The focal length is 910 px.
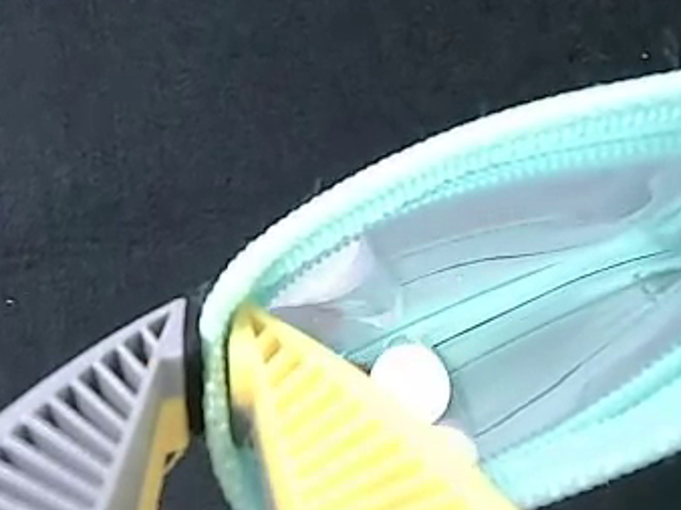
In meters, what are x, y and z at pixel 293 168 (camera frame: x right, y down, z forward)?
(-0.016, -0.029, 0.305)

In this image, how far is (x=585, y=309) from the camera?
0.590ft

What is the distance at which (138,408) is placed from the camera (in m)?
0.108

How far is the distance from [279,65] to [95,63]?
6.5cm

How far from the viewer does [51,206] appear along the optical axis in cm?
30.7

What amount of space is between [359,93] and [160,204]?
0.253 ft

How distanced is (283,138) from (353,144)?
0.078ft

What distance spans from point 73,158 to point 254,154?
63 millimetres

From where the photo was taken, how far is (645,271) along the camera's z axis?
0.178 meters

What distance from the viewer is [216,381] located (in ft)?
0.435

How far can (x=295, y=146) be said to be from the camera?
30.6cm

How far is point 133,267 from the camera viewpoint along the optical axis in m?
0.304

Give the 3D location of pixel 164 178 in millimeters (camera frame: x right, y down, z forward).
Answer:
(-60, -26, 307)

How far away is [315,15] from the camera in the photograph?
311 mm

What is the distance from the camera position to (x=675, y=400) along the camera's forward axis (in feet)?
0.517

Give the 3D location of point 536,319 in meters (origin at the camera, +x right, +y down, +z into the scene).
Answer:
(0.037, 0.012, 0.181)
